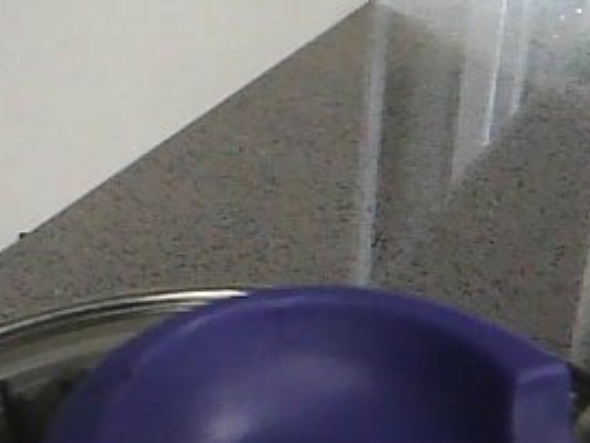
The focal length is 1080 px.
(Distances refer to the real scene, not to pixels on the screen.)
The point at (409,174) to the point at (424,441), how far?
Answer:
approx 444 mm
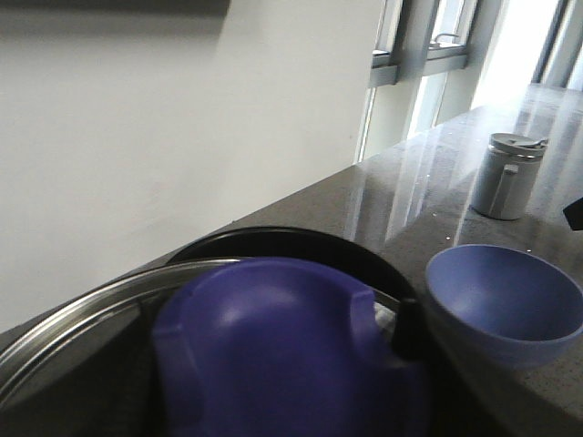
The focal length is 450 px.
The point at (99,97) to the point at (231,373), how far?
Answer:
approx 371 mm
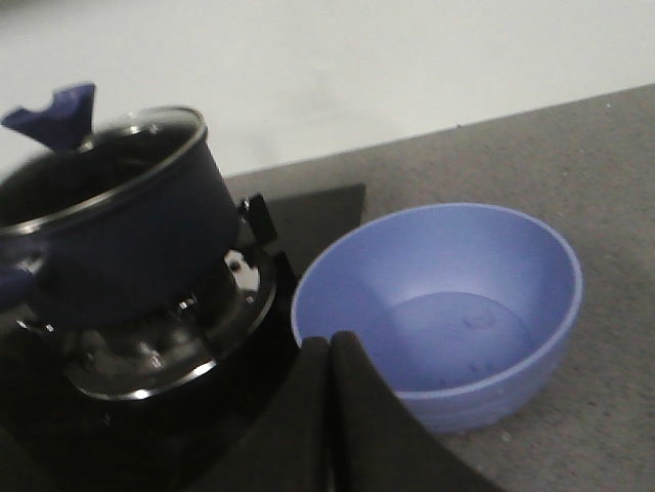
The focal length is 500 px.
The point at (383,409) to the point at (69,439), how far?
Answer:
approx 339 mm
